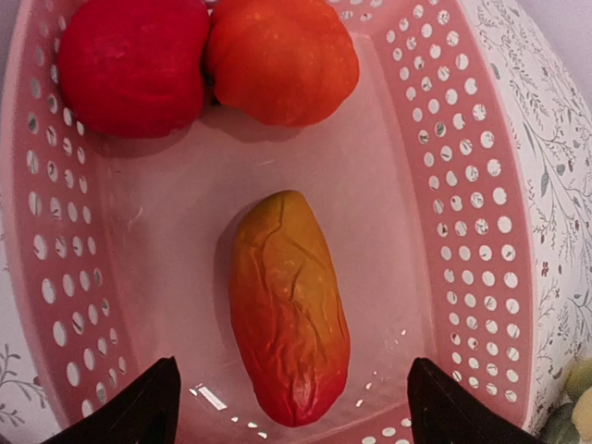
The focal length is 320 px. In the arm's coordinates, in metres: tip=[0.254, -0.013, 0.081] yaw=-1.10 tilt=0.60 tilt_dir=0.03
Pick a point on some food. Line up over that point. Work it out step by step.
Food: at (287, 312)
Where the gripper would land: (273, 350)
Offset right in the picture ≈ 0.006 m
Offset up in the picture ≈ 0.016 m
Picture right, in the arm's axes = (cos(yaw), sin(yaw)) = (cos(-1.10), sin(-1.10)) = (0.454, -0.891)
Picture up, in the arm's axes = (-sin(yaw), cos(yaw)) = (0.891, 0.454)
Move = offset right * picture right + offset up * picture up = 0.006 * (0.454, -0.891) + 0.016 * (0.891, 0.454) = (0.017, 0.002) m
Goal = tip + move = (0.254, -0.013) + (0.017, 0.002) = (0.271, -0.011) m
Length of the move = sqrt(0.017^2 + 0.002^2) = 0.017 m
Lined up to begin with (within 0.02 m)? 0.017 < 0.02, so yes
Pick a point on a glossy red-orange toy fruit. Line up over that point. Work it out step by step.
Glossy red-orange toy fruit: at (130, 53)
Where the gripper would land: (273, 350)
Offset right in the picture ≈ -0.060 m
Offset up in the picture ≈ 0.113 m
Picture right, in the arm's axes = (cos(yaw), sin(yaw)) = (cos(-1.10), sin(-1.10)) = (0.454, -0.891)
Picture up, in the arm's axes = (-sin(yaw), cos(yaw)) = (0.891, 0.454)
Move = offset right * picture right + offset up * picture up = -0.060 * (0.454, -0.891) + 0.113 * (0.891, 0.454) = (0.073, 0.105) m
Goal = tip + move = (0.254, -0.013) + (0.073, 0.105) = (0.327, 0.092) m
Length of the move = sqrt(0.073^2 + 0.105^2) = 0.128 m
Lined up to begin with (within 0.02 m)? 0.128 >= 0.02, so no
